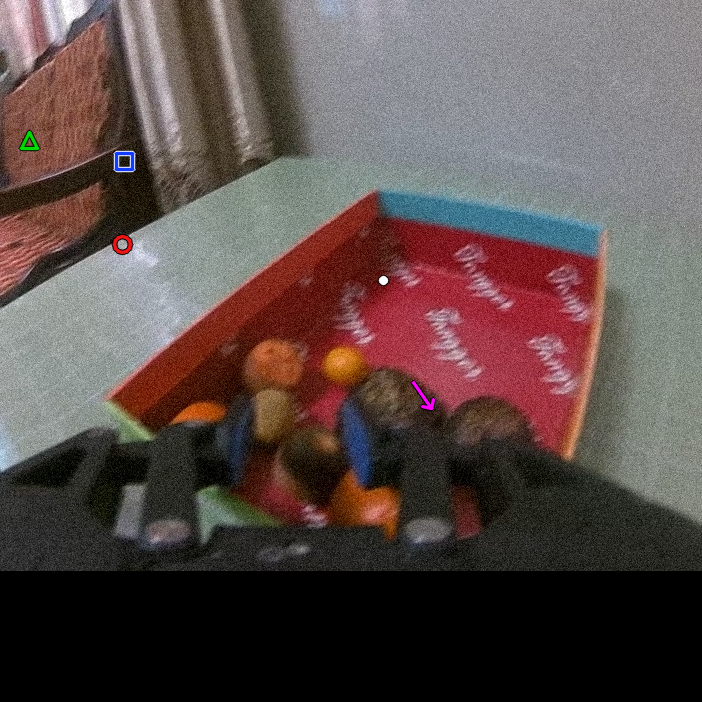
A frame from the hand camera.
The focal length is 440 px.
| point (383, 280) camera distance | 12.4 inches |
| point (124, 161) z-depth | 26.6 inches |
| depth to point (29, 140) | 44.3 inches |
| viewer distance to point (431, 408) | 7.3 inches |
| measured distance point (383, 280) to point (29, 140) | 56.7 inches |
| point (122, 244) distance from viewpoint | 16.9 inches |
